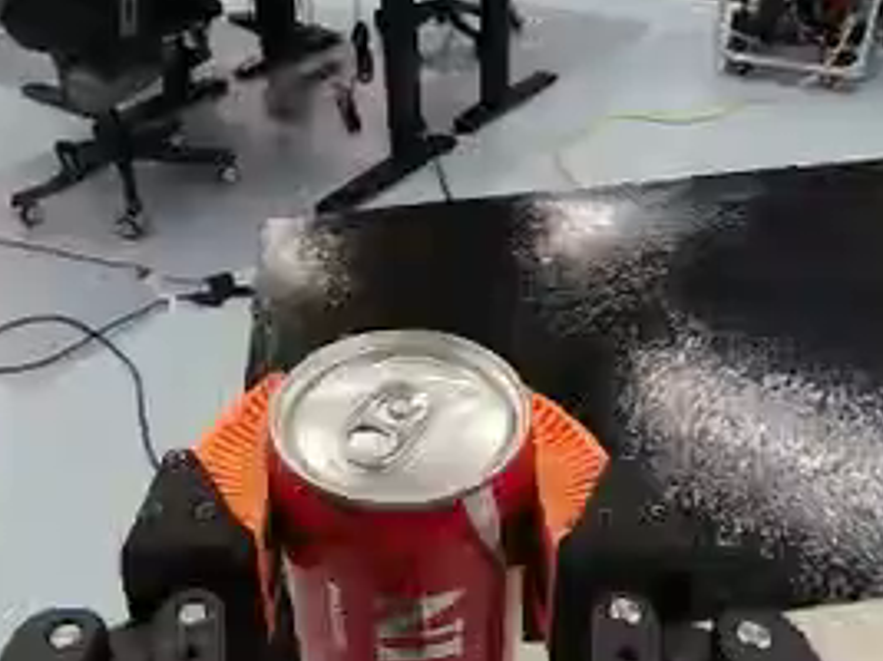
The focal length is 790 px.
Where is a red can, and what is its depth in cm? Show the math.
Position in the image: (398, 427)
Opposite edges: (286, 560), (504, 560)
Apparent span = 504 - 286 = 218 px
Physical span ≈ 4.4 cm
Distance = focal length × physical span / apparent span = 790 × 4.4 / 218 = 15.9 cm
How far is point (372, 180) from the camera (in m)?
2.303
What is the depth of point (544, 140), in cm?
252.5
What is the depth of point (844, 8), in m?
2.626
